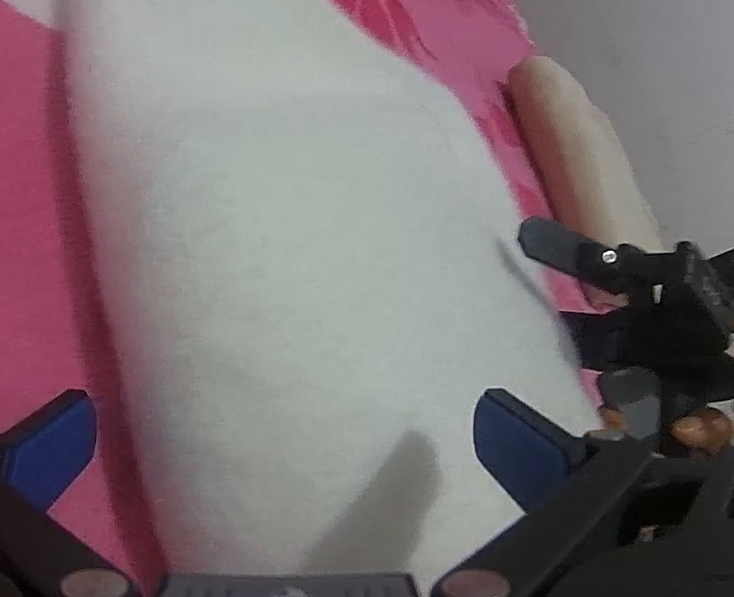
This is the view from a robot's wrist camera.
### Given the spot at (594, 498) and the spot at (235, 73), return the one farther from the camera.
the spot at (235, 73)

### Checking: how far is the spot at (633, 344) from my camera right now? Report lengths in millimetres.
325 millimetres

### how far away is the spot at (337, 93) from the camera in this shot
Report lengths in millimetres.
242 millimetres

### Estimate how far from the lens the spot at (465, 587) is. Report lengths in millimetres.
65 millimetres

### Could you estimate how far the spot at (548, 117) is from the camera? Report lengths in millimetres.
575 millimetres

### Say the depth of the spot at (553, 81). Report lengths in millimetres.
582 millimetres

